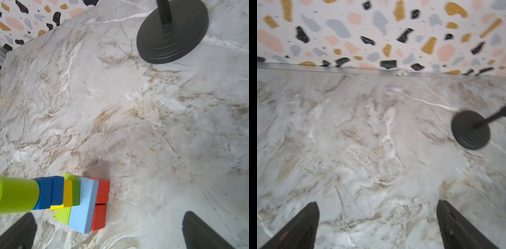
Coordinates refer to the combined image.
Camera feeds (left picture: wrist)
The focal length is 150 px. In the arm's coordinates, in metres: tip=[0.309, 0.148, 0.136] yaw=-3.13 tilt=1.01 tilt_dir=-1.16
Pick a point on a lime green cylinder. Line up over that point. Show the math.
Lime green cylinder: at (8, 196)
Where the gripper would land: (157, 213)
Offset right in the picture ≈ -0.090 m
Offset up in the picture ≈ 0.015 m
Picture right, in the arm's axes = (cos(yaw), sin(yaw)) = (cos(-3.13), sin(-3.13)) = (-1.000, -0.012)
Picture up, in the arm's axes = (-sin(yaw), cos(yaw)) = (0.012, -1.000)
Move = offset right * picture right + offset up * picture up = -0.090 * (-1.000, -0.012) + 0.015 * (0.012, -1.000) = (0.090, -0.014) m
Goal = tip + move = (0.309, 0.148) + (0.090, -0.014) = (0.399, 0.134) m
Length of the move = sqrt(0.090^2 + (-0.014)^2) = 0.091 m
Lined up already (within 0.02 m)? 0.091 >= 0.02, so no
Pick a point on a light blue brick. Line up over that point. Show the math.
Light blue brick: at (83, 205)
Where the gripper would land: (157, 213)
Offset right in the picture ≈ -0.081 m
Offset up in the picture ≈ 0.009 m
Picture right, in the arm's axes = (cos(yaw), sin(yaw)) = (cos(-3.13), sin(-3.13)) = (-1.000, -0.012)
Picture up, in the arm's axes = (-sin(yaw), cos(yaw)) = (0.012, -1.000)
Move = offset right * picture right + offset up * picture up = -0.081 * (-1.000, -0.012) + 0.009 * (0.012, -1.000) = (0.081, -0.008) m
Goal = tip + move = (0.309, 0.148) + (0.081, -0.008) = (0.390, 0.140) m
Length of the move = sqrt(0.081^2 + (-0.008)^2) = 0.081 m
Lined up already (within 0.02 m)? 0.081 >= 0.02, so no
